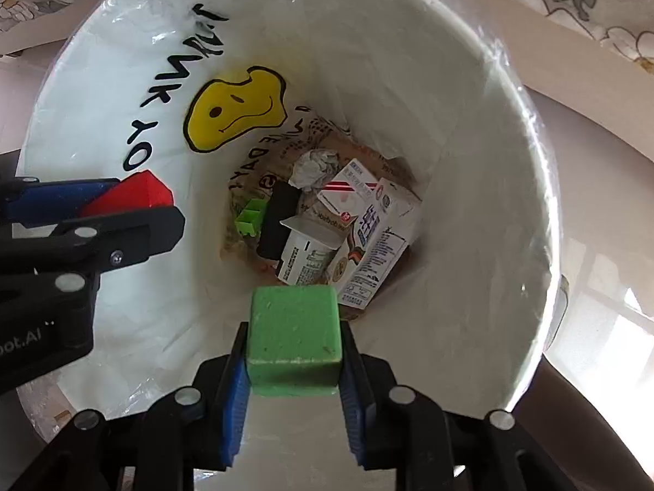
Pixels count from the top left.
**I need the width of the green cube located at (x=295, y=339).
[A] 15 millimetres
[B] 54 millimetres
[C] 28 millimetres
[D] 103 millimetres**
C

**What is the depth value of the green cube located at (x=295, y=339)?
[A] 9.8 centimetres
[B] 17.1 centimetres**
A

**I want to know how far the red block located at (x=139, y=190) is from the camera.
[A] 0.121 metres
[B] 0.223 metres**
A

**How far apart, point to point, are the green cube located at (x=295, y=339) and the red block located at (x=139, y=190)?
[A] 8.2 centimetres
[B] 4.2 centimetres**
A

